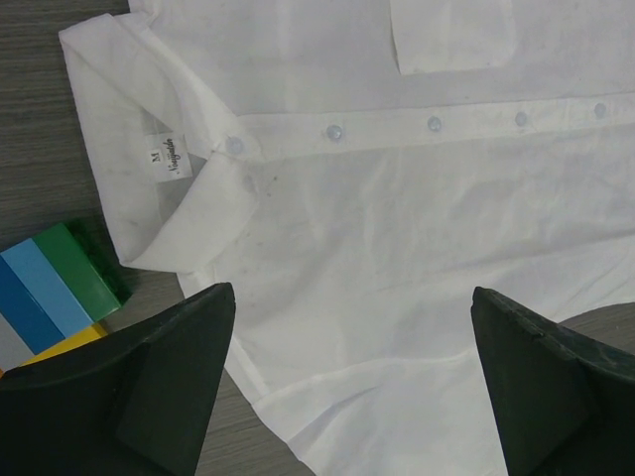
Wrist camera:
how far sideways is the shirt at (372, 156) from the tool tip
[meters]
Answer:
0.014 meters to the right.
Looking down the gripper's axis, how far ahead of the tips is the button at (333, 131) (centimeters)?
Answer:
18.9 centimeters.
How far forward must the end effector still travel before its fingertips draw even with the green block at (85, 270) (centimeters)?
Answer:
7.6 centimeters.
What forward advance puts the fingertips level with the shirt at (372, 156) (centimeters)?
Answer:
18.6 centimeters.
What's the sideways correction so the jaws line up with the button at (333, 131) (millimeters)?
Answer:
15 millimeters to the left.
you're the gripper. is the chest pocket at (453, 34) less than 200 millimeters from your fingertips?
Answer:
No.
